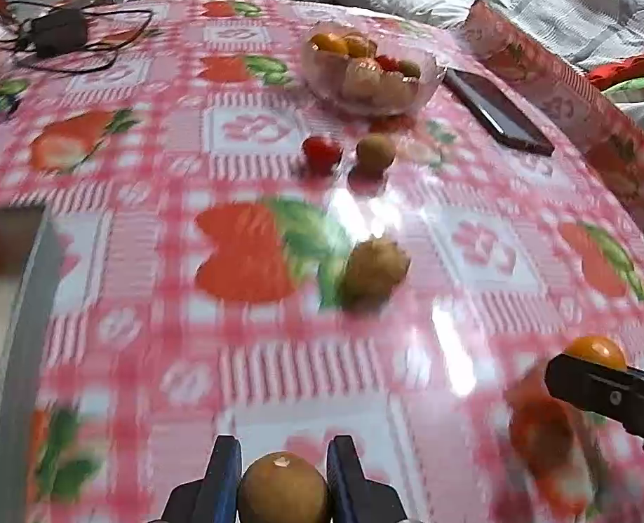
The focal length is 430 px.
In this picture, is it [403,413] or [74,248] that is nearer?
[403,413]

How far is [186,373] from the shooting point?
163 millimetres

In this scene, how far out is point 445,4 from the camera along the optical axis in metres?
1.472

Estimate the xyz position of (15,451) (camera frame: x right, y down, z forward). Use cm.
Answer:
(-10.7, 6.2, 11.1)

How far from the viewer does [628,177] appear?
378 mm

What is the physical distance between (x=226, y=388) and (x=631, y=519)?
214 mm

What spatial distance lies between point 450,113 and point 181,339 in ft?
1.109

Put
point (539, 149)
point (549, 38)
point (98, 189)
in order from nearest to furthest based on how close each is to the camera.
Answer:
point (98, 189), point (539, 149), point (549, 38)

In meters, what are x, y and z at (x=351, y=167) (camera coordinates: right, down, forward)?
(0.020, -0.064, 0.285)

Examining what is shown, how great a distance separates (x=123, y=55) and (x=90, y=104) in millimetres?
121

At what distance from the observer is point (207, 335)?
17.7cm

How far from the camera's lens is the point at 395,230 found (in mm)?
247

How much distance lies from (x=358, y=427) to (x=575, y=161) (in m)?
0.398

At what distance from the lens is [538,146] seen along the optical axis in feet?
1.253

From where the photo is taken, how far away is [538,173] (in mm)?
354

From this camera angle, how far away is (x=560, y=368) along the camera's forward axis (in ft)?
0.520

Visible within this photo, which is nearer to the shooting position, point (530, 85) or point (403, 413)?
point (403, 413)

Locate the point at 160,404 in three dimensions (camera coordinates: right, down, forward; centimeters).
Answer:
(-6.2, 5.4, 15.1)

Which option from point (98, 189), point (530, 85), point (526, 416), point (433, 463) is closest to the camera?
point (433, 463)

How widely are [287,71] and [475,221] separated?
233 mm

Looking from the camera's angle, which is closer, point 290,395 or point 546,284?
point 290,395

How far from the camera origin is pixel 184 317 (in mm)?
181

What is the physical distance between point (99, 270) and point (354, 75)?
0.768 ft
